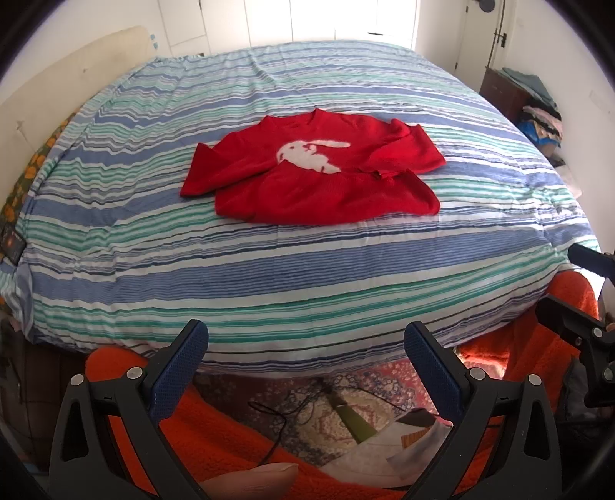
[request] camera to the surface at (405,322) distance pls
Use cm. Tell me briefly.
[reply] The distance between the lens and the surface at (405,322) is 26 centimeters.
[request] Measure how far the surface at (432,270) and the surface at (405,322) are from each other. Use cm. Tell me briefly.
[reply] The surface at (432,270) and the surface at (405,322) sit about 8 centimeters from each other.
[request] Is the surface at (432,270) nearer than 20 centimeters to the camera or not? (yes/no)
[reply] No
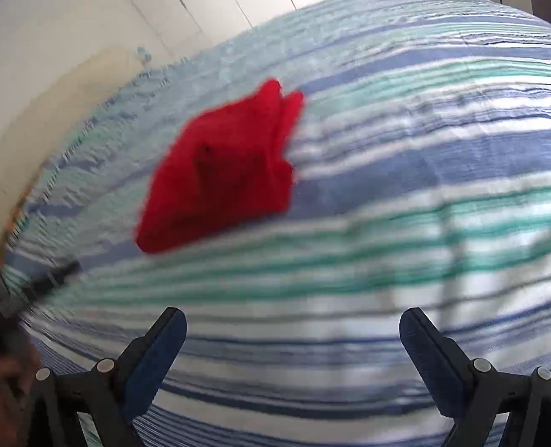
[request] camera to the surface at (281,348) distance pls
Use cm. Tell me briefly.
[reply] The distance between the lens and the surface at (281,348) is 13 centimeters.
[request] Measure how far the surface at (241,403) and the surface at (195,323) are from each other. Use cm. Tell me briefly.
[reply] The surface at (241,403) and the surface at (195,323) sit about 7 centimeters from each other.
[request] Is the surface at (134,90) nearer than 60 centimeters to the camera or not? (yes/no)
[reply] No
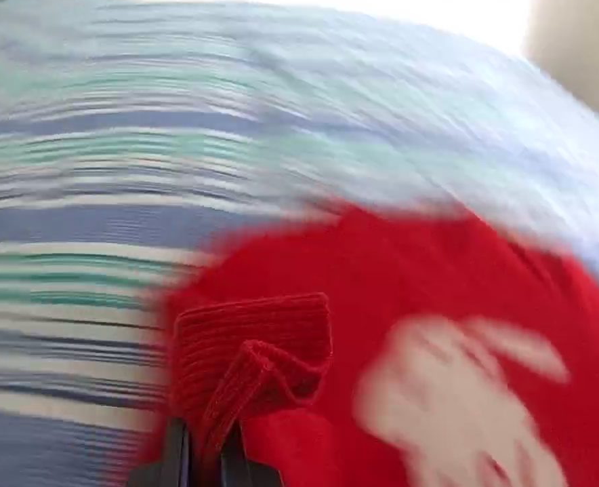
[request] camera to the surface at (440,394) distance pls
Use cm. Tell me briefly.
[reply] The distance between the lens and the surface at (440,394) is 24 centimeters.
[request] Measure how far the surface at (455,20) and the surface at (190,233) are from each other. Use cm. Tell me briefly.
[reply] The surface at (455,20) and the surface at (190,233) sit about 155 centimeters from each other.
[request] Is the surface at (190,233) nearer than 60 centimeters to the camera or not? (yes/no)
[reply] Yes
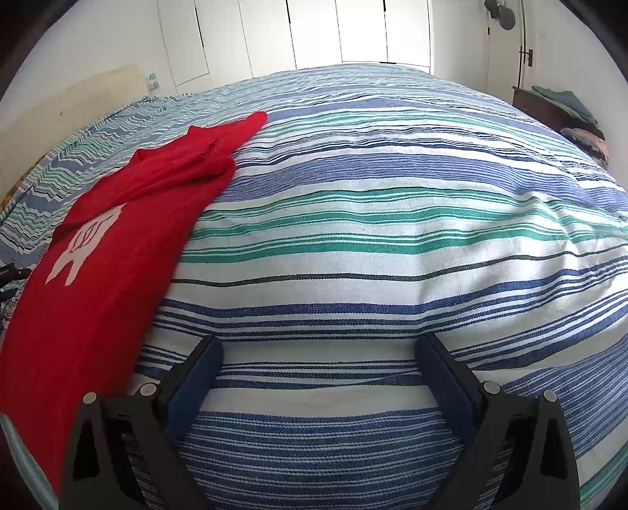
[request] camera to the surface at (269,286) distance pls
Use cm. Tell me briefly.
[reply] The distance between the lens and the surface at (269,286) is 11 centimeters.
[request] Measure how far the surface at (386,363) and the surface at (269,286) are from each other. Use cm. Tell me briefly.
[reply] The surface at (386,363) and the surface at (269,286) sit about 6 centimeters from each other.
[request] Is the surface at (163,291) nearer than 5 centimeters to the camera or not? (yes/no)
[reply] No
